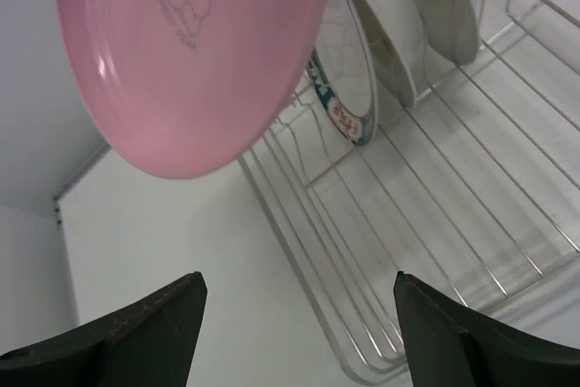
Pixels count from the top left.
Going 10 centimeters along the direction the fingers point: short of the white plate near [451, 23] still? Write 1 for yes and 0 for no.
1
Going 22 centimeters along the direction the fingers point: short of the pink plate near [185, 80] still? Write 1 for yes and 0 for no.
0
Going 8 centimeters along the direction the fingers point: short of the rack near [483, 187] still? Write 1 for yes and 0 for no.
1
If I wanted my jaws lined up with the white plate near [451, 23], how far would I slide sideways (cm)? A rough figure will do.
12 centimeters right
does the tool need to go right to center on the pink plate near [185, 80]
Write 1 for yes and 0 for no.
0
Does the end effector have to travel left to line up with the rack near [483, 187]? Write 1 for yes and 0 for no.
0
